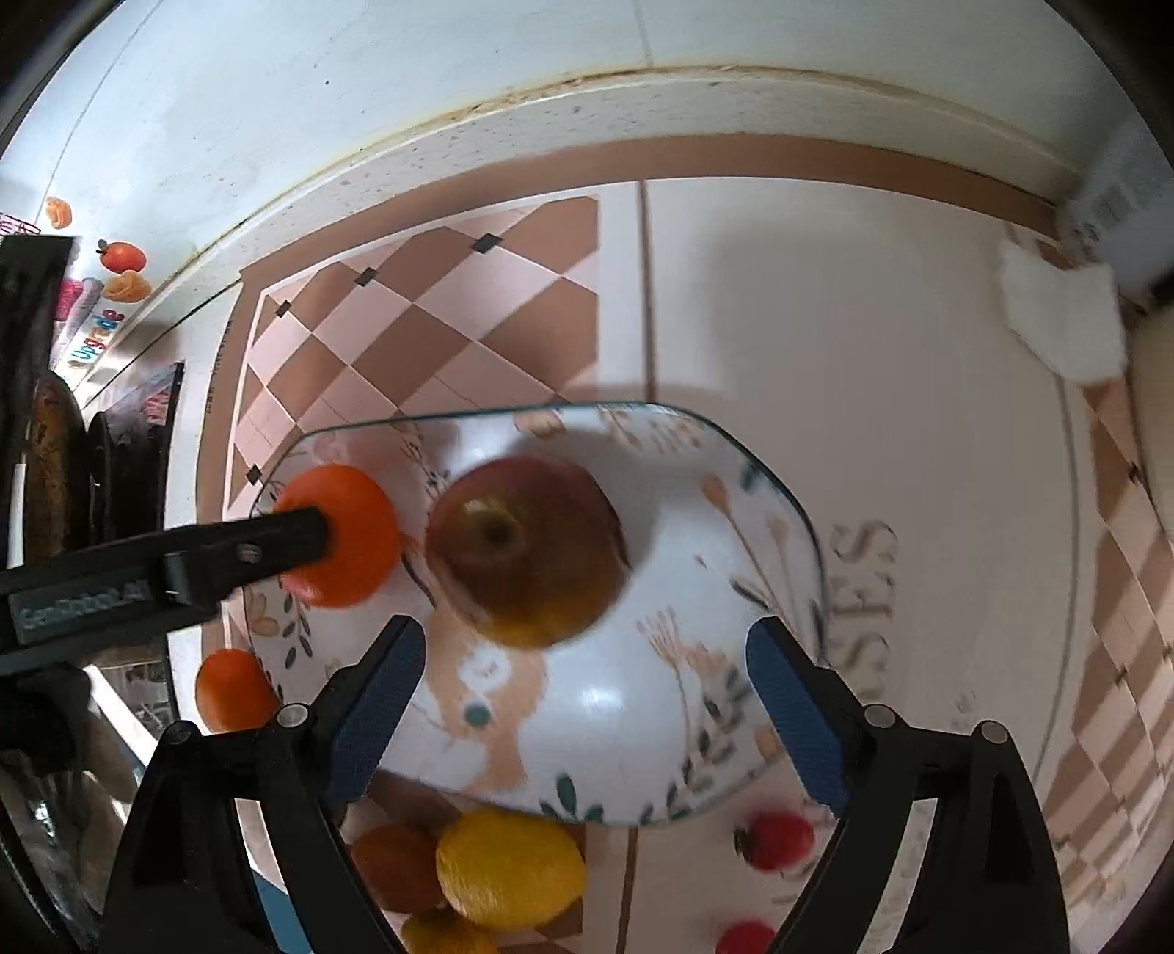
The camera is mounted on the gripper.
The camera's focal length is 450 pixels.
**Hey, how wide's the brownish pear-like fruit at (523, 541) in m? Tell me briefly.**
Around 0.056 meters across.

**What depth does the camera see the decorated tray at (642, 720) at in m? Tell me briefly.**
Roughly 0.160 meters from the viewpoint.

